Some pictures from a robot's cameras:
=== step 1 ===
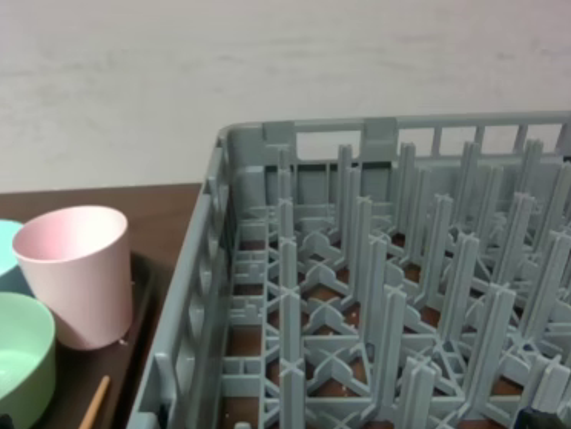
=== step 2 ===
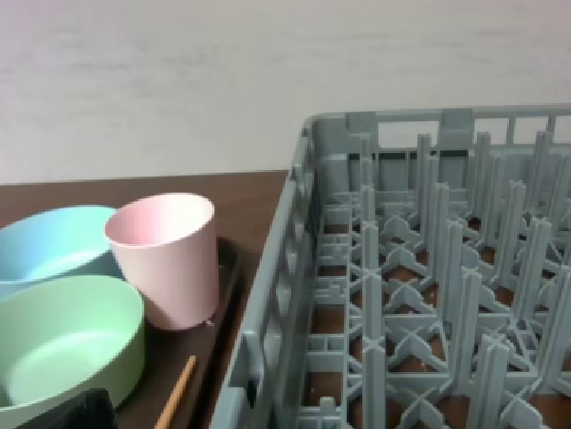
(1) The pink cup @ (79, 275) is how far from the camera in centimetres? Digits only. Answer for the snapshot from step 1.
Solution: 30.9
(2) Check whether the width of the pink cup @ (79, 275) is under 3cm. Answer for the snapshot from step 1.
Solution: No.
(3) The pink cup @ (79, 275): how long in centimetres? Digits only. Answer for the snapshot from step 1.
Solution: 10.0
